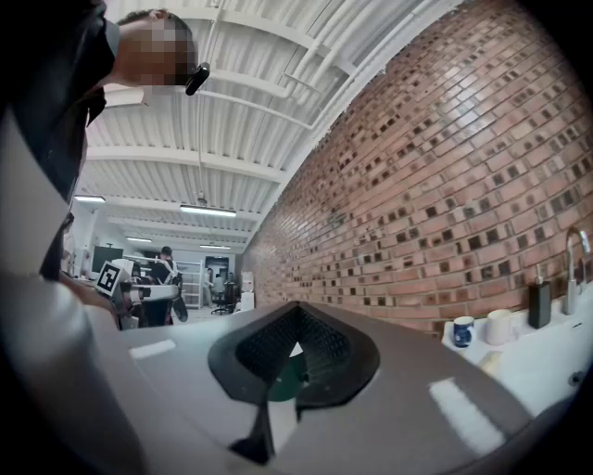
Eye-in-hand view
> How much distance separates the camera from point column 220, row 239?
4.14 meters.
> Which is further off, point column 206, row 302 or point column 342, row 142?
Point column 206, row 302.
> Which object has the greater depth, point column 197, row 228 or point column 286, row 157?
Point column 197, row 228.
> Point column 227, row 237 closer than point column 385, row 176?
No.
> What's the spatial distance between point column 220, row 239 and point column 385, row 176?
4.63 meters.
